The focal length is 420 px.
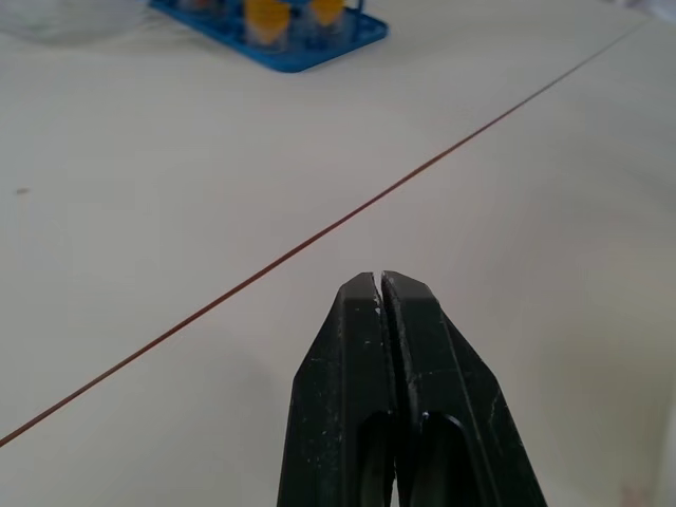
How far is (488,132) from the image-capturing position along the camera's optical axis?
251 mm

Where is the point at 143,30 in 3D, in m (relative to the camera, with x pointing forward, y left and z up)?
(0.276, 0.130, 0.150)

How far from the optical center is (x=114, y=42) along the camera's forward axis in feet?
0.850

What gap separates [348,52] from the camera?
30.2cm

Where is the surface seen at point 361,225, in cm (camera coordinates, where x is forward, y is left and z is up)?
(18.3, -1.0, 1.3)

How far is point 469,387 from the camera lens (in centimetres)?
6.4

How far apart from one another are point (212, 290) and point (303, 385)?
3.67 inches

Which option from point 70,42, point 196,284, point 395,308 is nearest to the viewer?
point 395,308

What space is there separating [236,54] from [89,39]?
0.089m

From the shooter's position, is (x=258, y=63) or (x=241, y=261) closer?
(x=241, y=261)

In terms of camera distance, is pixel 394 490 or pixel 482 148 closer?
pixel 394 490

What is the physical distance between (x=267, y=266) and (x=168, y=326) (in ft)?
0.137

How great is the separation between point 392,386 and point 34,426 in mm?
105

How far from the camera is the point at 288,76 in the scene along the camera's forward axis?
0.266 metres

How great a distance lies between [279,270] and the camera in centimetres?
15.9

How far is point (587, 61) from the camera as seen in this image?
1.183 ft

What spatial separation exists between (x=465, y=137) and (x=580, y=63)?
196mm

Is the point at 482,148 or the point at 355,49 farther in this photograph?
the point at 355,49

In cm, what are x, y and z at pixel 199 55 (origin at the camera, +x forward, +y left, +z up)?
(26.5, 8.9, 12.7)

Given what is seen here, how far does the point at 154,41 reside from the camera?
26.8 centimetres

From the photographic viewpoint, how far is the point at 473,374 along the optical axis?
68 mm

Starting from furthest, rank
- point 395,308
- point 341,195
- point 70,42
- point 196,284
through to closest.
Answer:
point 70,42
point 341,195
point 196,284
point 395,308
